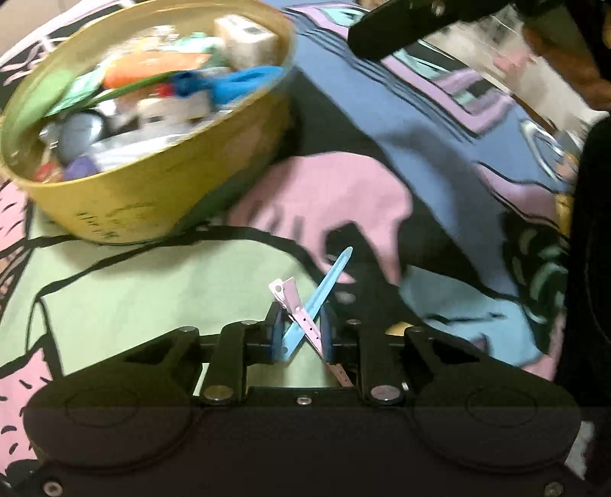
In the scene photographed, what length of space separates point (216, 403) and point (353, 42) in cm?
20.1

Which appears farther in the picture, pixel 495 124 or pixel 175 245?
pixel 495 124

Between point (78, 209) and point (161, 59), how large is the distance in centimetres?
13.4

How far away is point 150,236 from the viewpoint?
16.5cm

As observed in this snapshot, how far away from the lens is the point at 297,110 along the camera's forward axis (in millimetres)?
238

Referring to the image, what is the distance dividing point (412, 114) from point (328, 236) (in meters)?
0.166

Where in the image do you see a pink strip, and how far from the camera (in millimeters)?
(296, 305), 145 millimeters

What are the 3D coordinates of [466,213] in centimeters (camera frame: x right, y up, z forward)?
(13.1, 2.4, 20.3)

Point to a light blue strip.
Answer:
(321, 294)

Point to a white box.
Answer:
(244, 36)

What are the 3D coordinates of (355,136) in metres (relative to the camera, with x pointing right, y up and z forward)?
(0.044, 0.090, 0.227)

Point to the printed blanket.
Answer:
(438,126)

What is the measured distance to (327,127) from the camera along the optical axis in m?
0.231

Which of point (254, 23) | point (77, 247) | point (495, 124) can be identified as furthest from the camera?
point (495, 124)

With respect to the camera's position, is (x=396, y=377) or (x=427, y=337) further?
(x=427, y=337)

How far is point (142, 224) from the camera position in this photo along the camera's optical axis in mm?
153

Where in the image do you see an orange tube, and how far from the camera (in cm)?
(153, 71), 16.6 cm

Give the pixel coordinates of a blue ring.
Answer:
[244,81]

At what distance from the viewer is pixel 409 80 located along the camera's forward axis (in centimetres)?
27.6

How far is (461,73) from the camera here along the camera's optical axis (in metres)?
0.308

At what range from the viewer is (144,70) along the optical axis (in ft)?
0.542

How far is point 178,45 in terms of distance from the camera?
0.660ft

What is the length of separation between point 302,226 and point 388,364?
12.7 centimetres
